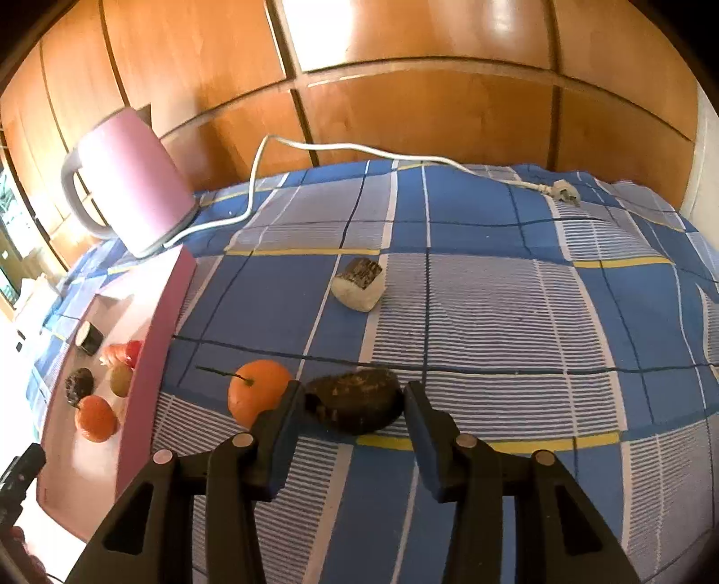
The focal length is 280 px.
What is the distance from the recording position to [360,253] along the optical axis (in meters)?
0.237

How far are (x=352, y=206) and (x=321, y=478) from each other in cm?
26.5

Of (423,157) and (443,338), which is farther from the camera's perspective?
(423,157)

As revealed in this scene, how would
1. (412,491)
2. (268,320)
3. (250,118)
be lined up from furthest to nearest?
(250,118) > (268,320) > (412,491)

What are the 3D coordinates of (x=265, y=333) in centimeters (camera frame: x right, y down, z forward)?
(-6.5, 1.5, 19.5)

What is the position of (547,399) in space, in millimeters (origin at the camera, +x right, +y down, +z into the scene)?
(112, 50, 126)

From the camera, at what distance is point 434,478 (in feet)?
0.219

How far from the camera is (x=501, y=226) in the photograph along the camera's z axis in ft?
0.753

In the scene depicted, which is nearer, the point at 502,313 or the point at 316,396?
the point at 316,396

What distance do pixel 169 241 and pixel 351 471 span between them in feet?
1.328

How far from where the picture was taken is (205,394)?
166 mm

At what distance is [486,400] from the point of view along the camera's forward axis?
136 mm

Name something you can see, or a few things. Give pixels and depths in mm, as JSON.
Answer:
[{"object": "smooth loose orange", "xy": [258, 397], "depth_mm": 127}]

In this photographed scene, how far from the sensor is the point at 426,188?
28.0cm

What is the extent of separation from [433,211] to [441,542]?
10.73 inches

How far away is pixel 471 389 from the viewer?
142mm

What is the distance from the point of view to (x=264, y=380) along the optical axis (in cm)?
13.3

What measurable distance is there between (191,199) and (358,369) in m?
0.398
